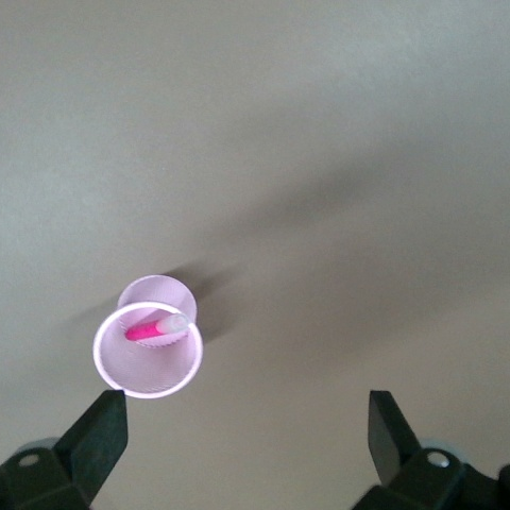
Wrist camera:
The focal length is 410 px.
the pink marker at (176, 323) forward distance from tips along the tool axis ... 0.185 m
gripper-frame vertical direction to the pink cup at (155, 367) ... Down
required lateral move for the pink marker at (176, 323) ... Left
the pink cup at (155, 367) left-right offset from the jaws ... 0.109 m to the left
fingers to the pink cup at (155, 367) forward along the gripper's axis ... 0.241 m
